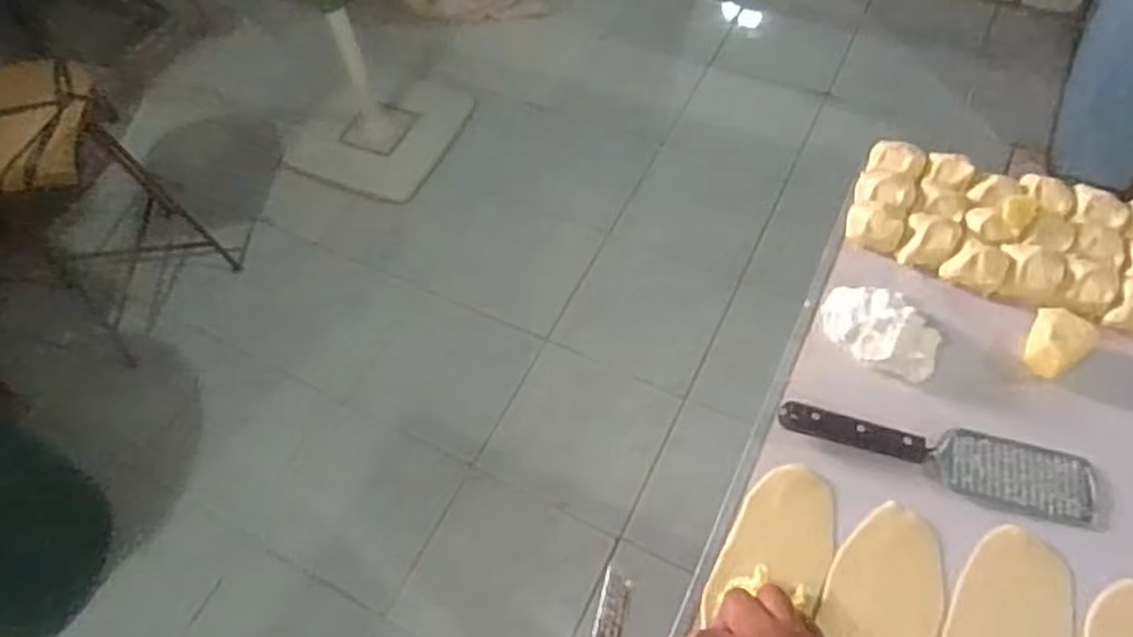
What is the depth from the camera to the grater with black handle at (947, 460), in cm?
63.6
